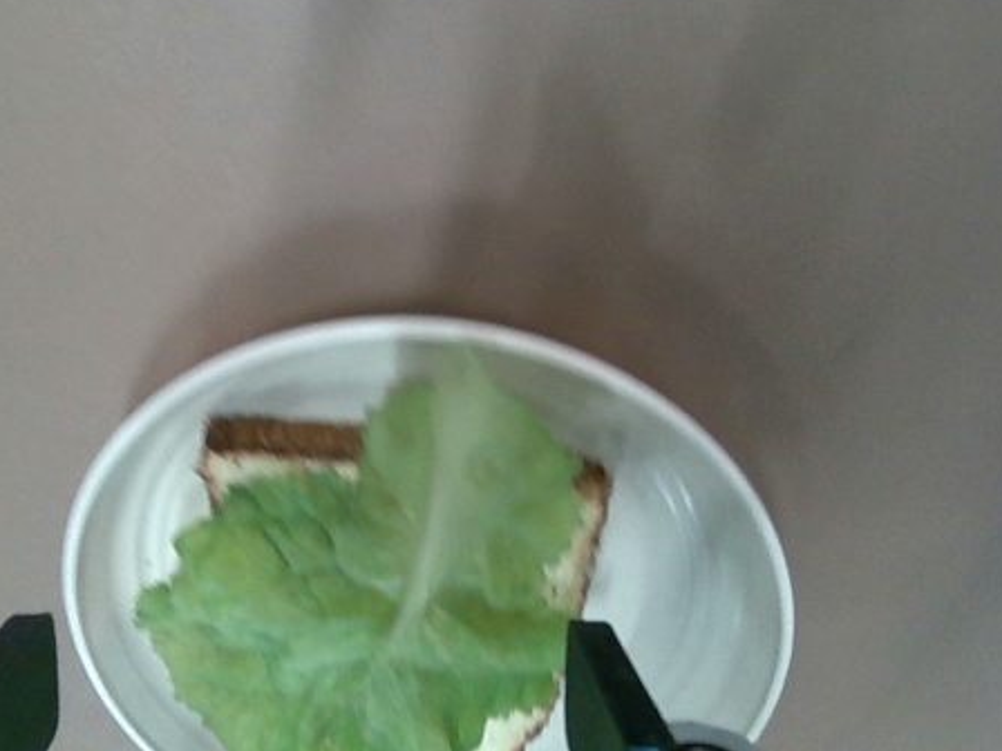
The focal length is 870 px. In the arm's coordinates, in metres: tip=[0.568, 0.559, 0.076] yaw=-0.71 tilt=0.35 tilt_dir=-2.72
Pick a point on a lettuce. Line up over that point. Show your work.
Lettuce: pixel (343, 626)
Where the gripper would land: (363, 479)
Gap right in the image ≈ -0.003 m
Gap up in the image ≈ -0.029 m
Image right, in the arm's axes = (cos(yaw), sin(yaw)) = (cos(-0.71), sin(-0.71)) = (0.758, -0.652)
Image up, in the arm's axes = (-sin(yaw), cos(yaw)) = (0.652, 0.758)
Move = gap right × image right + gap up × image up = -0.003 × (0.758, -0.652) + (-0.029) × (0.652, 0.758) = (-0.021, -0.020) m
Target = tip + move = (0.568, 0.559) + (-0.021, -0.020) = (0.547, 0.539) m
Length of the move = √((-0.021)² + (-0.020)²) = 0.029 m
Lined up to begin with (within 0.02 m)? 0.029 ≥ 0.02, so no
